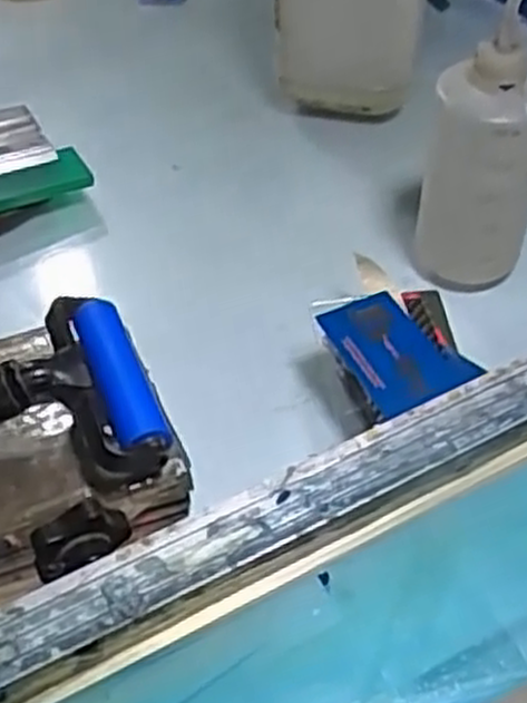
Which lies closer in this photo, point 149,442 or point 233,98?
point 149,442

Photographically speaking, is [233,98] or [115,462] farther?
[233,98]

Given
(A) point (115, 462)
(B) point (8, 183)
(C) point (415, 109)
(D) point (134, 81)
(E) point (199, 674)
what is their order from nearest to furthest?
(E) point (199, 674)
(A) point (115, 462)
(B) point (8, 183)
(C) point (415, 109)
(D) point (134, 81)

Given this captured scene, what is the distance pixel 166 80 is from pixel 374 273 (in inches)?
13.59

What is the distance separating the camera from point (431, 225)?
22.88 inches

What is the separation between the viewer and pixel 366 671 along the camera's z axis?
1.141ft

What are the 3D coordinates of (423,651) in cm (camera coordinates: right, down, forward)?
(6.2, 11.6, 35.3)

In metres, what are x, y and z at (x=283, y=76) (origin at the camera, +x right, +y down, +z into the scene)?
(0.017, -0.228, 0.717)

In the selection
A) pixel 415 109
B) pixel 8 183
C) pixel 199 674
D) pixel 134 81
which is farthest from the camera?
pixel 134 81

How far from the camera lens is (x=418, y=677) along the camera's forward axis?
34.6 centimetres

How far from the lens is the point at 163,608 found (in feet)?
1.138

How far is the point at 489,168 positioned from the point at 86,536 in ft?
1.011

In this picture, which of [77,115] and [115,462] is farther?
[77,115]

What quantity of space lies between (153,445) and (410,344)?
169mm

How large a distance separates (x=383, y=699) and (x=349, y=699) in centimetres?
1.3

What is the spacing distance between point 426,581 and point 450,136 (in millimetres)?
274

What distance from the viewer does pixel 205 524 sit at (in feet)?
1.202

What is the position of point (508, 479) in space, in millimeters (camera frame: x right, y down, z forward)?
(109, 57, 400)

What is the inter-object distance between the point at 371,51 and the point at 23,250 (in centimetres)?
31.5

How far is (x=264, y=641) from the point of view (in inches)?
13.94

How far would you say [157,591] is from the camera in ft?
1.139

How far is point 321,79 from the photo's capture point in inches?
28.25

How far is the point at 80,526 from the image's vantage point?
1.292 ft
